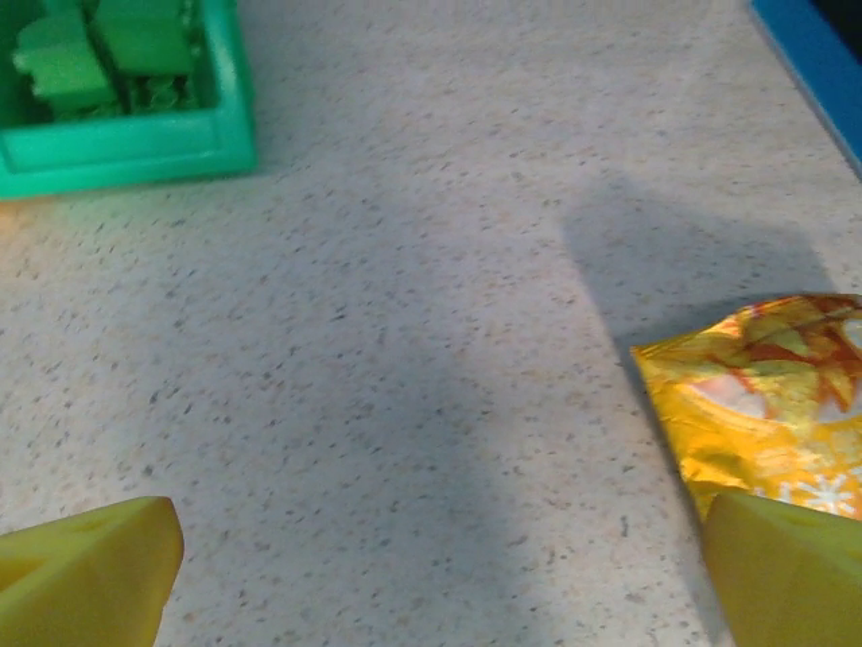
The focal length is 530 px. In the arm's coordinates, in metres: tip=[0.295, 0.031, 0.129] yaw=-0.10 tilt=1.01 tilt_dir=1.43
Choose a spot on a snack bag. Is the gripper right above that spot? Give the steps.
Snack bag: at (756, 394)
Where the gripper would land: (420, 590)
Offset right in the picture ≈ 0.133 m
Offset up in the picture ≈ 0.068 m
Picture right, in the arm's axes = (cos(yaw), sin(yaw)) = (cos(-0.10), sin(-0.10)) = (0.995, -0.100)
Picture up, in the arm's axes = (-sin(yaw), cos(yaw)) = (0.100, 0.995)
Move = offset right × picture right + offset up × picture up = 0.133 × (0.995, -0.100) + 0.068 × (0.100, 0.995) = (0.139, 0.054) m
New position = tip + move = (0.295, 0.031) + (0.139, 0.054) = (0.434, 0.085) m
Distance to move = √(0.139² + 0.054²) = 0.149 m
Lined up (within 0.02 m)? 0.149 ≥ 0.02, so no
